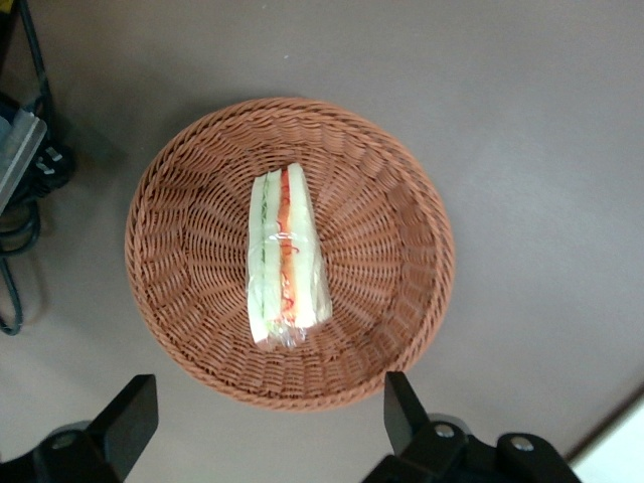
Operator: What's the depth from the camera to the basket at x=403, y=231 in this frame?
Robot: 36.8 centimetres
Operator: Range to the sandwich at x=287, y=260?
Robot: 29.6 centimetres
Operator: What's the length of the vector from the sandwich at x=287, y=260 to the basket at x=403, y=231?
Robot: 12.7 centimetres
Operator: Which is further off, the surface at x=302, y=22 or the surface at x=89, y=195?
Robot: The surface at x=89, y=195
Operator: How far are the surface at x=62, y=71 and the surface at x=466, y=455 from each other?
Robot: 44.2 centimetres
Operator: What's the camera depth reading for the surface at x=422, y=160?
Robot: 36.4 centimetres
